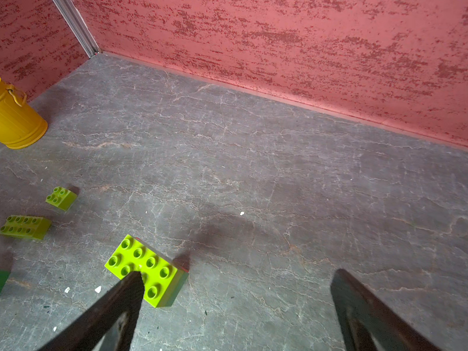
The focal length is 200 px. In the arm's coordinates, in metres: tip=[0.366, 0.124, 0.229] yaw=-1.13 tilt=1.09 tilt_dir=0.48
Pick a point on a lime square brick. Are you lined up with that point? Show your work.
Lime square brick: pixel (61, 197)
Going straight down, the gripper lands at: (248, 310)
Gap right in the picture ≈ -0.333 m
Gap up in the picture ≈ 0.158 m
Picture right, in the arm's axes = (cos(yaw), sin(yaw)) = (cos(-1.13), sin(-1.13)) = (0.427, -0.904)
Picture up, in the arm's axes = (-sin(yaw), cos(yaw)) = (0.904, 0.427)
Move = gap right × picture right + gap up × picture up = -0.333 × (0.427, -0.904) + 0.158 × (0.904, 0.427) = (0.001, 0.368) m
New position = tip + move = (0.366, 0.124) + (0.001, 0.368) = (0.367, 0.492) m
Length of the move = √(0.001² + 0.368²) = 0.368 m
Lined up (within 0.02 m)? 0.368 ≥ 0.02, so no
